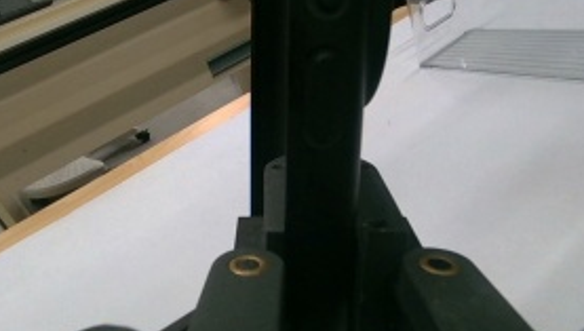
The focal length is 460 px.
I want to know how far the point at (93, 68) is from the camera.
1351 mm
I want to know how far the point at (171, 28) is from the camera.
1455 mm
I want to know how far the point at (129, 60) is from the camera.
1406 mm
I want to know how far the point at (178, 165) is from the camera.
434 mm
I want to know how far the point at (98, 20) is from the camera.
1047 mm
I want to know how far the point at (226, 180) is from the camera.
383 mm
